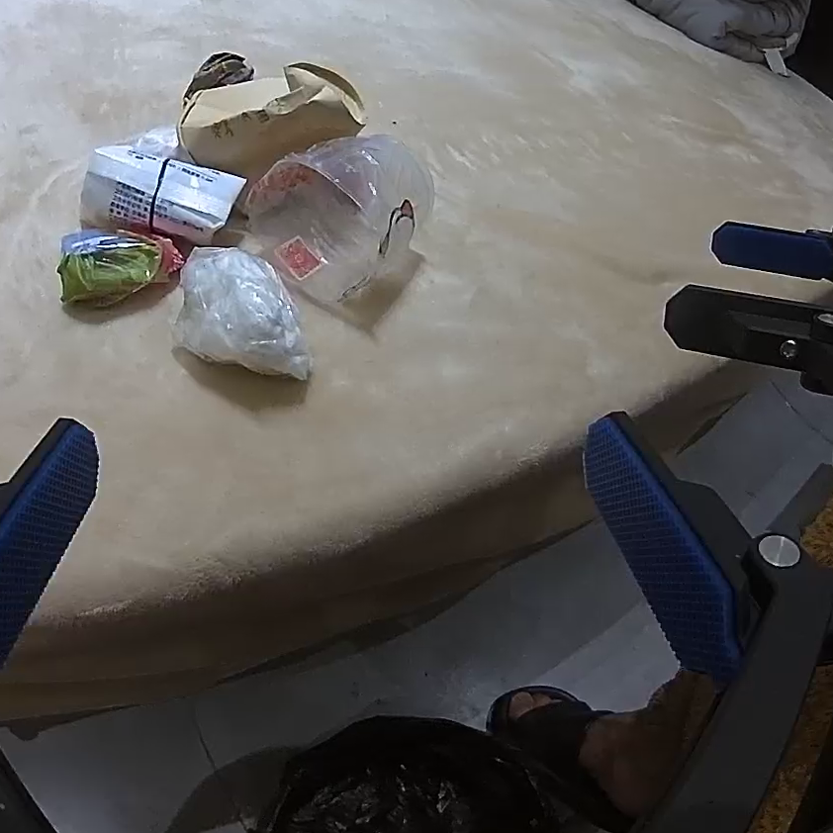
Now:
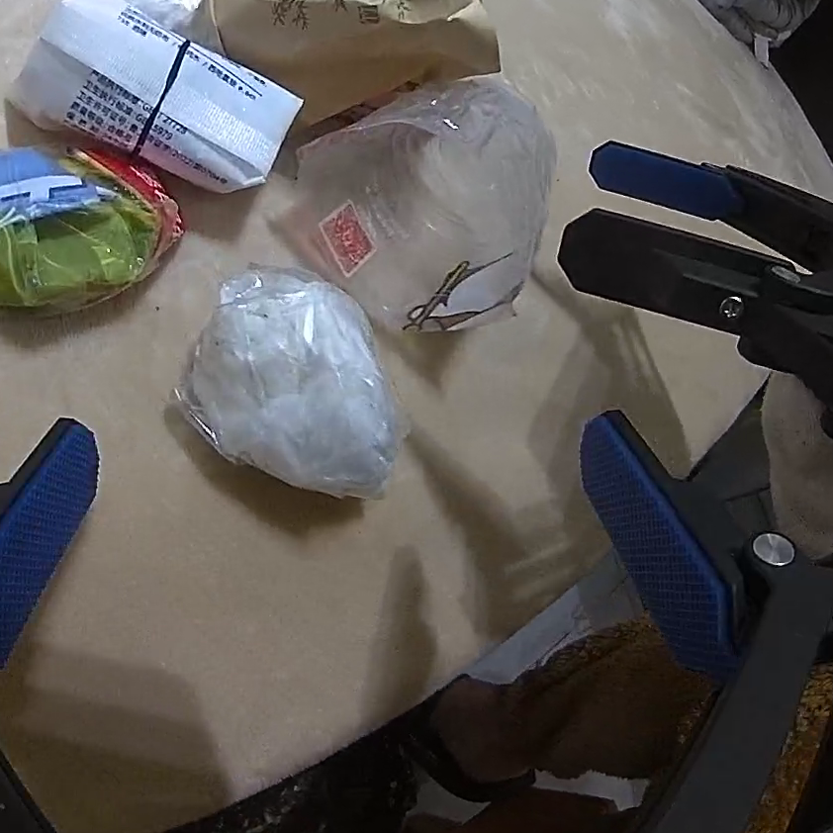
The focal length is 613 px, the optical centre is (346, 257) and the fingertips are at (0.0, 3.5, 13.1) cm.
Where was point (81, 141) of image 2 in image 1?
[121, 225]
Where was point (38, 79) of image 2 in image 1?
[90, 195]
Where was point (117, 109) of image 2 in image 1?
[134, 200]
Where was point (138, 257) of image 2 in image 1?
[150, 269]
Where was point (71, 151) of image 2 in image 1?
[116, 231]
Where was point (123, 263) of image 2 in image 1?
[141, 272]
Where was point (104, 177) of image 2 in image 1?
[132, 236]
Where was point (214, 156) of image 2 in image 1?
[191, 215]
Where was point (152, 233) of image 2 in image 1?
[157, 256]
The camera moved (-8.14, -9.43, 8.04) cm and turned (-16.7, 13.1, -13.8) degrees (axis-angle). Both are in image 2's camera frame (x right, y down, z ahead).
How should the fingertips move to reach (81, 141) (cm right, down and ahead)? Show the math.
Match in image 1: (121, 225)
Lens distortion: large, but it has little effect on this depth
Corrected for the turn = (121, 225) rotated by (16.7, -13.1, 13.8) degrees = (-40, -63)
Parallax in y = -63 − 141 = -204 px
Pixels from centre = -63 − 257 = -320 px
Depth = (focal length × move down − pixels from centre × move ahead) ÷ parallax = (613 × (-9.43) − (-320) × 8.04) ÷ (-204) = (-5780.59 − (-2572.8)) ÷ (-204) = -3207.79 ÷ (-204) = 15.7 cm
Right of the camera ≈ -7.3 cm
Down from the camera ≈ -3.2 cm
From the fingertips = (right, down, depth) − fingertips = (-7.3, -3.2, 15.7) − (0.0, 3.5, 13.1) = (-7.3, -6.7, 2.6) cm
Between the fingers? no
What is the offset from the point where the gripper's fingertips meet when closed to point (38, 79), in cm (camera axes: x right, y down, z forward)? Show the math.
Match in image 1: (90, 195)
Lens distortion: large, but it has little effect on this depth
Corrected for the turn = (90, 195) rotated by (16.7, -13.1, 13.8) degrees = (-79, -116)
Parallax in y = -116 − 79 = -195 px
Pixels from centre = -116 − 257 = -373 px
Depth = (focal length × move down − pixels from centre × move ahead) ÷ parallax = (613 × (-9.43) − (-373) × 8.04) ÷ (-195) = (-5780.59 − (-2998.92)) ÷ (-195) = -2781.67 ÷ (-195) = 14.3 cm
Right of the camera ≈ -8.2 cm
Down from the camera ≈ -4.7 cm
From the fingertips = (right, down, depth) − fingertips = (-8.2, -4.7, 14.3) − (0.0, 3.5, 13.1) = (-8.2, -8.2, 1.2) cm
Between the fingers? no
